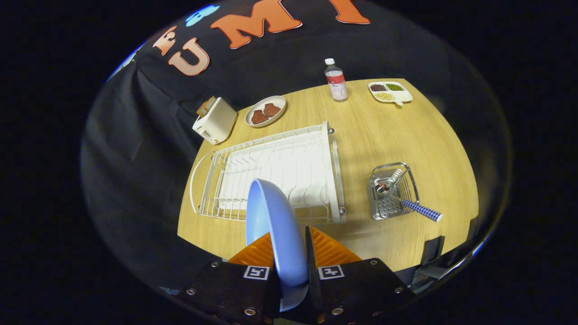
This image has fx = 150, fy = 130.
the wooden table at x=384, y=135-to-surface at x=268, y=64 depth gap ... 15.9 centimeters
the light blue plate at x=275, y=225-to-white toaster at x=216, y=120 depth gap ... 42.4 centimeters
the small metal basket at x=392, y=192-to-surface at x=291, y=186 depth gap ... 11.7 centimeters
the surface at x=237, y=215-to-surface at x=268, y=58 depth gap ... 7.8 centimeters
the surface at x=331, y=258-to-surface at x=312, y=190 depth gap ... 26.1 centimeters
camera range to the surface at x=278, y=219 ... 10.5 centimeters
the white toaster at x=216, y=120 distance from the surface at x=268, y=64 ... 37.2 centimeters
